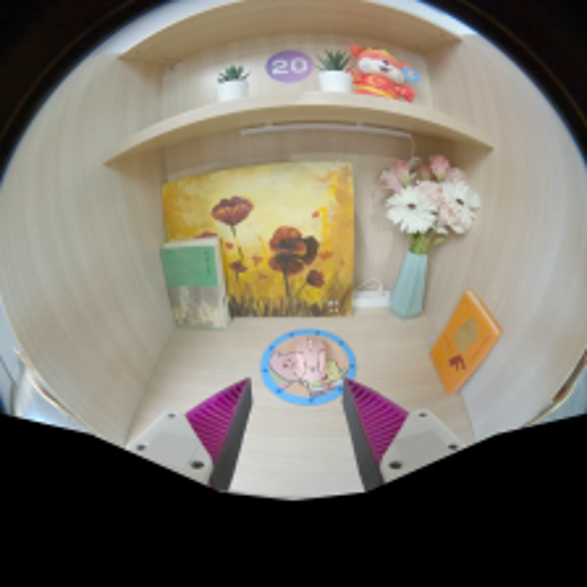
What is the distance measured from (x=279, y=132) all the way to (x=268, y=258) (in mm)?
321

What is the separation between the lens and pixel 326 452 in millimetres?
333

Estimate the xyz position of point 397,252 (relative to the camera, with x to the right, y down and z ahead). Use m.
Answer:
(0.303, -0.117, 0.622)

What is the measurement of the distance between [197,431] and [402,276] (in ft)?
1.81

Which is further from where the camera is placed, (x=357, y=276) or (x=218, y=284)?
(x=357, y=276)

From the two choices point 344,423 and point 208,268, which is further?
point 208,268

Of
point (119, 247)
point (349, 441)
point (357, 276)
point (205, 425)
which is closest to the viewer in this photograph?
point (205, 425)

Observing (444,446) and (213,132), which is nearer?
(444,446)

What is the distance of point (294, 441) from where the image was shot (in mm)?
356

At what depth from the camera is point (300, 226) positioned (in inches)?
20.62

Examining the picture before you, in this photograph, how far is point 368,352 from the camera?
0.52m

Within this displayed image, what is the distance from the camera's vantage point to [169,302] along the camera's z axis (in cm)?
58.8

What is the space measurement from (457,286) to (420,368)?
0.684 ft

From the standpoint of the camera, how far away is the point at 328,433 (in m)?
0.36

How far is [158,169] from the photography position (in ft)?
1.54

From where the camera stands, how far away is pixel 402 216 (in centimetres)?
40.7

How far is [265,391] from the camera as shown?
451 millimetres

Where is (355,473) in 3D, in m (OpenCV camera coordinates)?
(0.105, 0.312, 0.291)

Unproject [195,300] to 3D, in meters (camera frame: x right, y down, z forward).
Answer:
(-0.265, 0.020, 0.577)

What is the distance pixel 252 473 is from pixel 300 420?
0.14 m

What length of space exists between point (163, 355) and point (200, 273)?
9.76 inches

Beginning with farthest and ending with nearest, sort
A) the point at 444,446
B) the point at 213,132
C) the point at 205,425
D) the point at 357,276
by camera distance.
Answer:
the point at 357,276, the point at 213,132, the point at 205,425, the point at 444,446

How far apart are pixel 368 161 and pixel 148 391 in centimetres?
78.7
